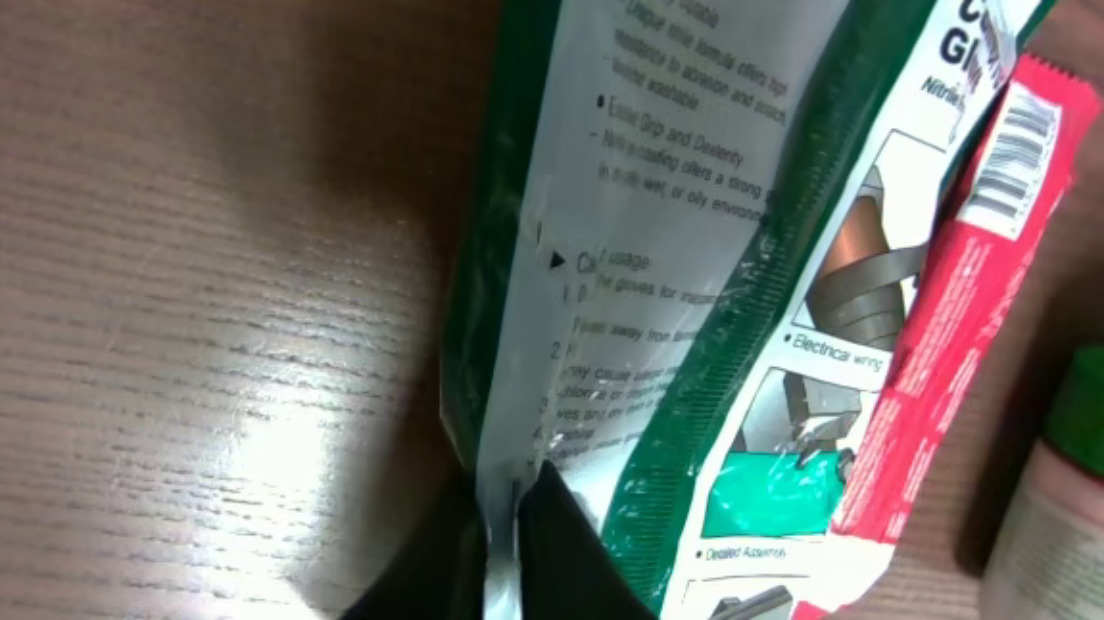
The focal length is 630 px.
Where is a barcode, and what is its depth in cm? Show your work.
Location: (1012, 169)
Endpoints: (989, 229), (1040, 98)
Span in pixels = √((1040 − 989)² + (229 − 98)²) = 141 px
Real span ≈ 2.9 cm
Distance from the camera = focal length × real span ÷ span in pixels = 630 × 2.9 ÷ 141 = 13.0 cm
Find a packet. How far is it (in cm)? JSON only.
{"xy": [751, 75], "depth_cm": 11.2}
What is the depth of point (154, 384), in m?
0.130
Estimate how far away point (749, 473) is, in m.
0.140
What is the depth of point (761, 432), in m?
0.138
